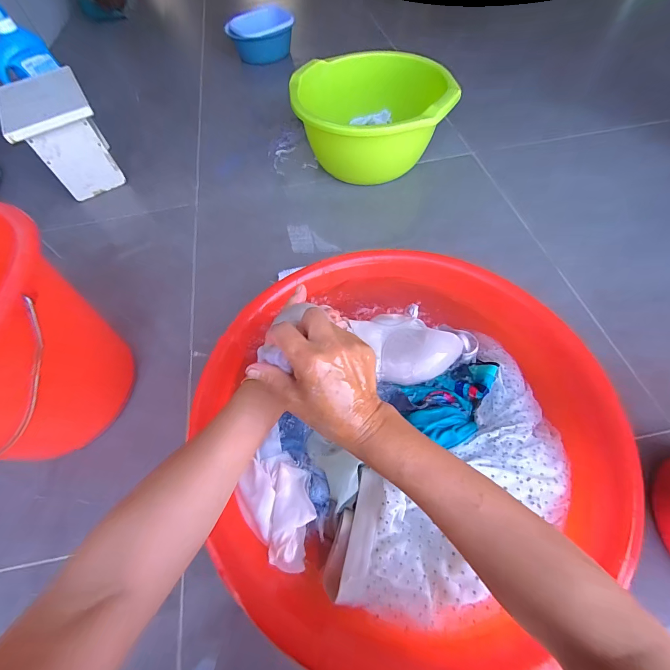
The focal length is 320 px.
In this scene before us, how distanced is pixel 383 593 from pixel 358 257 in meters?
0.454

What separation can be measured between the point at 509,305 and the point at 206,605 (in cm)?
61.1

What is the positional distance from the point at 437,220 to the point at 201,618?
3.041 ft

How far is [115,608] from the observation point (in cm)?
20.9

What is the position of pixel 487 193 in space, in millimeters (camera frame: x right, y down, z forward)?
(387, -362, 834)

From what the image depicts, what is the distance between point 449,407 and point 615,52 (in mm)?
1557

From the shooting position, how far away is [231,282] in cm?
74.5

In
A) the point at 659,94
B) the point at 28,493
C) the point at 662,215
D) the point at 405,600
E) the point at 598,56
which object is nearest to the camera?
the point at 405,600

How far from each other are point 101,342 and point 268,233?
454 mm

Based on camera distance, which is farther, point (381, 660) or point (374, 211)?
point (374, 211)

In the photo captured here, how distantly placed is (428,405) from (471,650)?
0.243 metres

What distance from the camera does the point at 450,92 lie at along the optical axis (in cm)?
72.0

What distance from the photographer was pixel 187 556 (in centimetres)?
26.0

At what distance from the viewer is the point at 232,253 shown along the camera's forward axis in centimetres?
77.7

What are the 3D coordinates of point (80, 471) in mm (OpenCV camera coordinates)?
(-444, 235, 550)

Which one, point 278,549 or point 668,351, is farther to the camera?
point 668,351

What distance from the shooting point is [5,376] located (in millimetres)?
360

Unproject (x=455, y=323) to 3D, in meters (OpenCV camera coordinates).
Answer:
(0.192, -0.019, 0.528)

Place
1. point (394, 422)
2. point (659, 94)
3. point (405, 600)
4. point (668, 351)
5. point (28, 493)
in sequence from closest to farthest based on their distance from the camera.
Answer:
point (394, 422) → point (405, 600) → point (28, 493) → point (668, 351) → point (659, 94)

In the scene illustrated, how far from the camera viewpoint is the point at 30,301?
0.367m

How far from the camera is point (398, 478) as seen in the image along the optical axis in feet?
0.856

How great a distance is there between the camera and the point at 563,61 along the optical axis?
1.217 metres

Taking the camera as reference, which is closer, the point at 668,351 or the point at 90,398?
the point at 90,398
